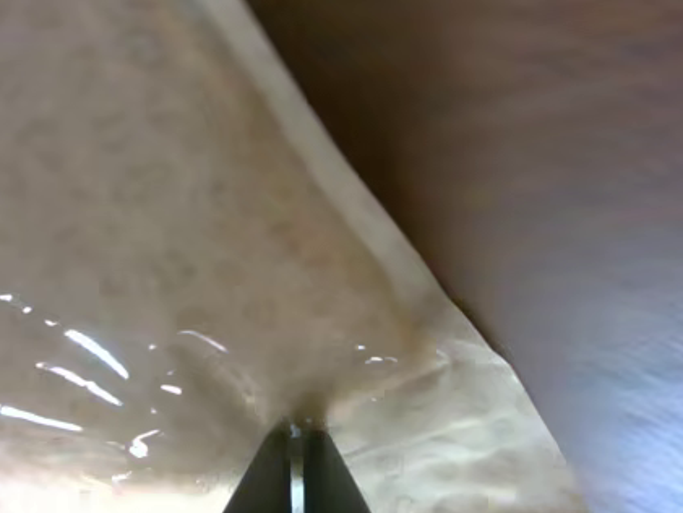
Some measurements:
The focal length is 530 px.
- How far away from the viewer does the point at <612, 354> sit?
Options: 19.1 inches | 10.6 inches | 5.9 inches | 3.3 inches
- 3.3 inches
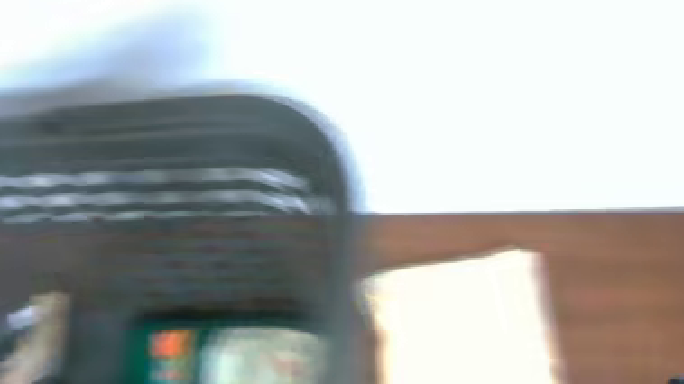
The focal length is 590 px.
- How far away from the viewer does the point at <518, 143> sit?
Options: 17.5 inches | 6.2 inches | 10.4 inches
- 17.5 inches
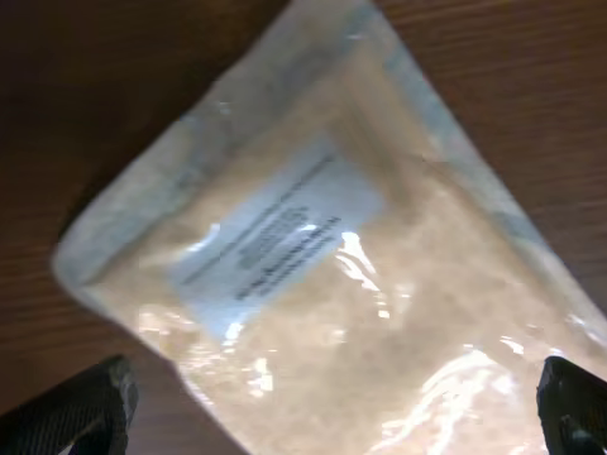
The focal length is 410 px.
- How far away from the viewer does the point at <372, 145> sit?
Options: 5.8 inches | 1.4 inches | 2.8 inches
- 5.8 inches
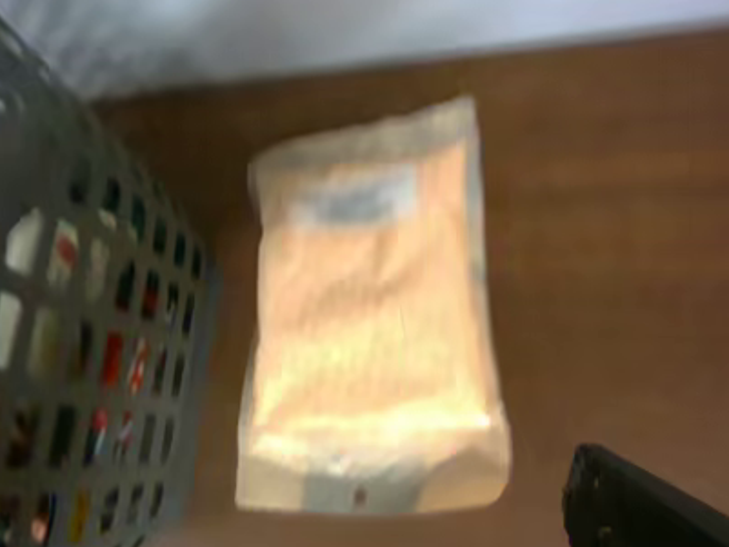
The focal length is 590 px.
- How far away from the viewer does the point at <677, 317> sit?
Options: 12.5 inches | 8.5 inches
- 12.5 inches
